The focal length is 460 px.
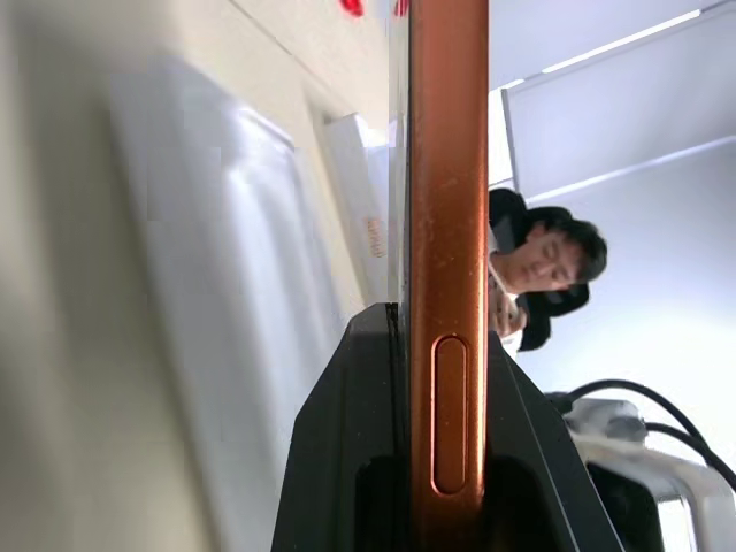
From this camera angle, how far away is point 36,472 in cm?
8.9

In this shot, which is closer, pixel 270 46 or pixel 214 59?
pixel 214 59

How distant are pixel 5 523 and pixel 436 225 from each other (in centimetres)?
9.4

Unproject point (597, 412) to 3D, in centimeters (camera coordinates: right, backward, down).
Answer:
(12.4, -24.3, 7.2)

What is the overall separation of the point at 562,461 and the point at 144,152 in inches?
5.59

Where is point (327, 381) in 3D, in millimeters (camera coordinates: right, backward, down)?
(-6, -71, 16)

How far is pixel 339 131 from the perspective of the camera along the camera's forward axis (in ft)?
1.07

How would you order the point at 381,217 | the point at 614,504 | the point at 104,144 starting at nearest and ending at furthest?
1. the point at 104,144
2. the point at 614,504
3. the point at 381,217

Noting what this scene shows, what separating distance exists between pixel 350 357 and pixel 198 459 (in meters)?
0.08

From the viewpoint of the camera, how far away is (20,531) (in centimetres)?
8.4

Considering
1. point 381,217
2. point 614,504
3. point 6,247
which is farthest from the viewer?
point 381,217

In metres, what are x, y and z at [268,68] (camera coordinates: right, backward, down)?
(-0.058, -0.259, -0.122)

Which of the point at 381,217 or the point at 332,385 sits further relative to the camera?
the point at 381,217

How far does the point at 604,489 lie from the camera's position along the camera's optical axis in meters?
0.17

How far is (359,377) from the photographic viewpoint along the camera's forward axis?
0.229ft

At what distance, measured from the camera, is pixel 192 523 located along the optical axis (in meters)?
0.12

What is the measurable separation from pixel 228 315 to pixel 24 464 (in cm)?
7.8

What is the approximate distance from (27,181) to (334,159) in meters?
0.24

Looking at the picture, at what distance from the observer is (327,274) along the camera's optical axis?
253mm

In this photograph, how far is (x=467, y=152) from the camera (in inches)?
2.31

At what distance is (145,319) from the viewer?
12.5cm

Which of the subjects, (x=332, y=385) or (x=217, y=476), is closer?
(x=332, y=385)

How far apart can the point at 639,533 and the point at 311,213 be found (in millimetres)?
205
